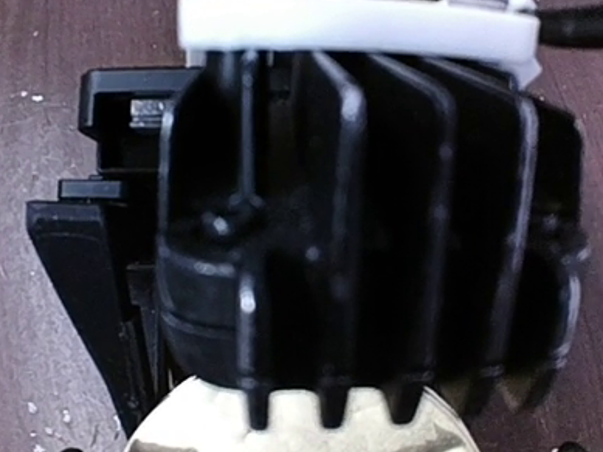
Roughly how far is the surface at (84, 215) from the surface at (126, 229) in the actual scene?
0.6 inches
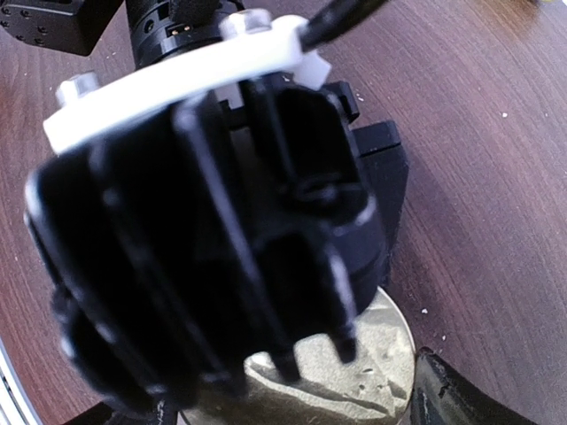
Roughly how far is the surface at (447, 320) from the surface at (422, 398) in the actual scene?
3.2 inches
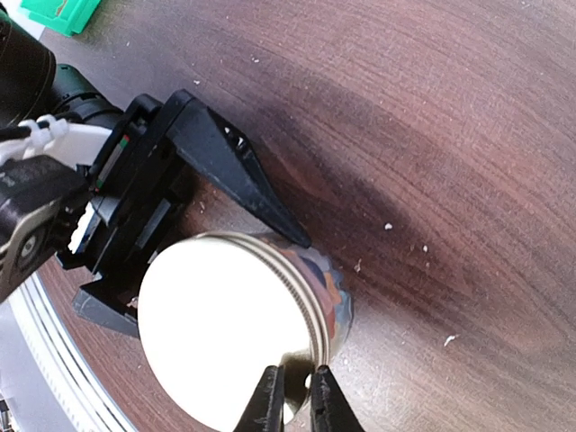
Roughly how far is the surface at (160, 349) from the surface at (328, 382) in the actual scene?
2.9 inches
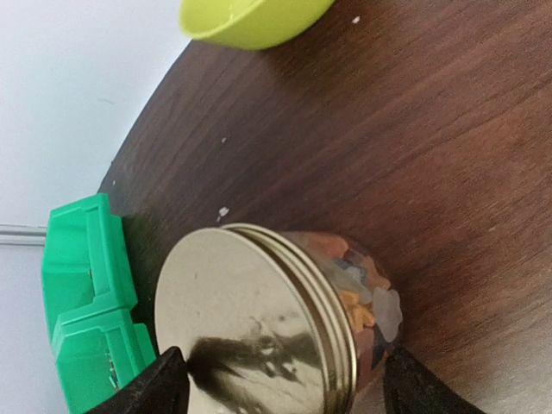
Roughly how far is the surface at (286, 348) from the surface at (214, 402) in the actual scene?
1.7 inches
